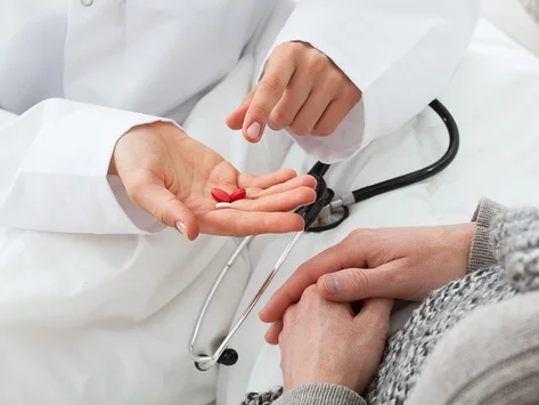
distance from camera to the surface at (173, 216)	755 millimeters
the surface at (147, 33) to the stethoscope @ (317, 223) dist	225 millimeters
the stethoscope distance from lens	908 millimeters
est. distance the surface at (173, 216) to the surface at (2, 21)	302 millimeters
